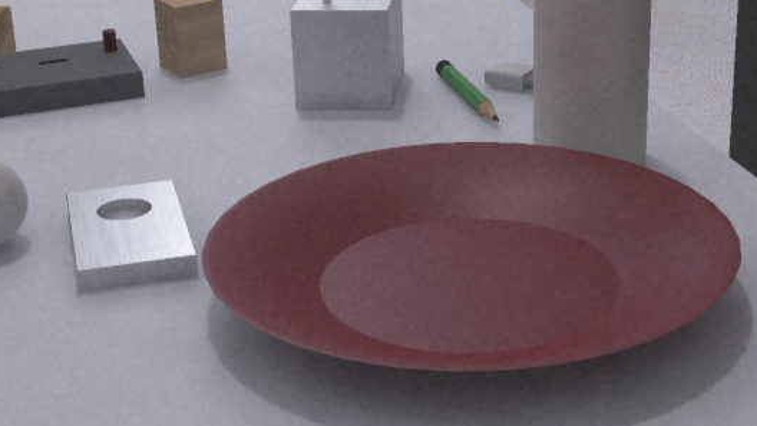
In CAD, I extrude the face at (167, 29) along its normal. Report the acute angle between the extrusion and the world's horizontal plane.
0 deg
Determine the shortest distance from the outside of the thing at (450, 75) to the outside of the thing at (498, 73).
0.01 m
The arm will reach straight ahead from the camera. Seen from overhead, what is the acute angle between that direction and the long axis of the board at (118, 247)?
13 deg
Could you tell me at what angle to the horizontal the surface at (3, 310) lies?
0 deg
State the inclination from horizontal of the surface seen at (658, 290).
24 deg
